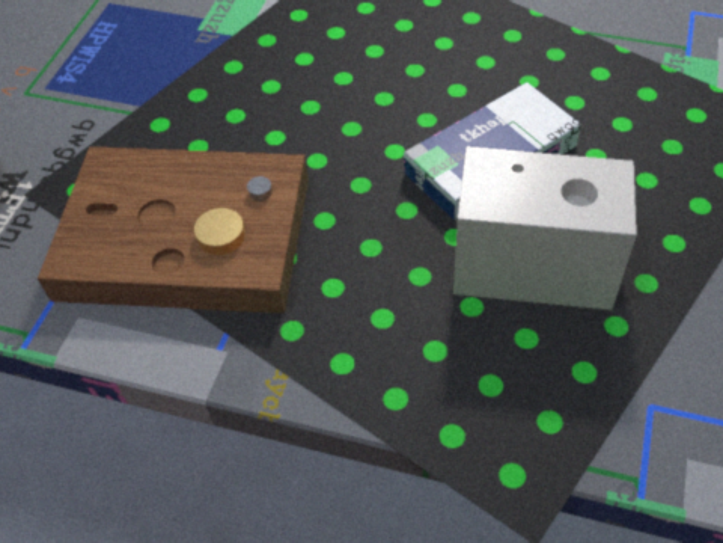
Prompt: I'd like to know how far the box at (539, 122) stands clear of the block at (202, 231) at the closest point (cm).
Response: 6.4

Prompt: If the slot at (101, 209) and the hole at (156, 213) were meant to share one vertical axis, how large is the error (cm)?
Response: 3.5

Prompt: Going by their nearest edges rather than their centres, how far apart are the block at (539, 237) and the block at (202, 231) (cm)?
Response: 10.0

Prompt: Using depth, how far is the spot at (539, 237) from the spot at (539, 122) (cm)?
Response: 13.7

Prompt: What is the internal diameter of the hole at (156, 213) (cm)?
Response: 2.3

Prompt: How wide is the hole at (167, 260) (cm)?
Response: 1.9

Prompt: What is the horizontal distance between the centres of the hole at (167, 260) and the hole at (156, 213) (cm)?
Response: 3.9

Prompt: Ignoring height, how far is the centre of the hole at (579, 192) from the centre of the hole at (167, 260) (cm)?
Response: 23.6

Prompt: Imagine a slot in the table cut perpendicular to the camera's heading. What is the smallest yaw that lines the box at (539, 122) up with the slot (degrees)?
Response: 36

